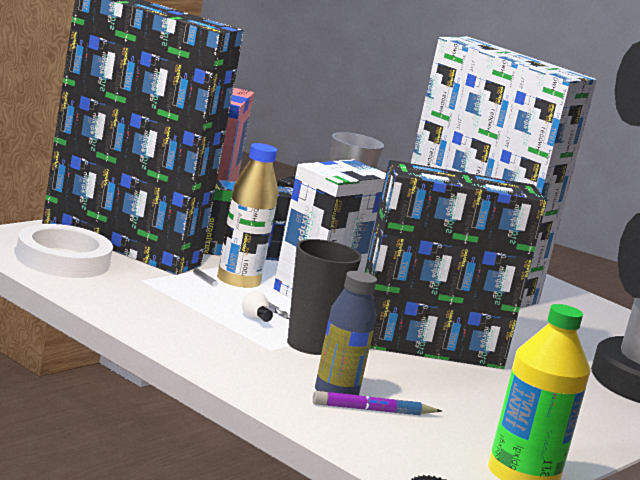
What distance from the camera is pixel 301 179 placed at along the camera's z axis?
1.69 m

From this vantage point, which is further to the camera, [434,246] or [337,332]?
[434,246]

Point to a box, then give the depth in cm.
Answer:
[451, 262], 159.4 cm

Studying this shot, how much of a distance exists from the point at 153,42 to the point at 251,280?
0.29 metres

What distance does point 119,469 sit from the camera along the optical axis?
2.95 m

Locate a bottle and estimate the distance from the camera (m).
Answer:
(542, 401), 1.341 m

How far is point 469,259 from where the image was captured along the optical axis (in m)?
1.59

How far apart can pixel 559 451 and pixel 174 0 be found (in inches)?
79.59

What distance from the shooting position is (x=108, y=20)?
169.4 centimetres

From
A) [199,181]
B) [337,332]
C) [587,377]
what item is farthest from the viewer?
[199,181]

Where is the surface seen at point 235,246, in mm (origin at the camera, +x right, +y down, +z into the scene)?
(-97, 7, 1708)

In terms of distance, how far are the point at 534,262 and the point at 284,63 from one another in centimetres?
352.0

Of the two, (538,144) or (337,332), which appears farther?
(538,144)

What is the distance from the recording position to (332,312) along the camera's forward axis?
57.55 inches

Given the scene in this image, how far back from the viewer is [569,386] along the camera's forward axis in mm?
1338

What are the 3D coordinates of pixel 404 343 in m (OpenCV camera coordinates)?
(0.092, 0.112, 1.620)

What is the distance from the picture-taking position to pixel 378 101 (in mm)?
5177

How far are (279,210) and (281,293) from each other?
0.422ft

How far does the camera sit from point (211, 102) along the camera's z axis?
1.66 metres
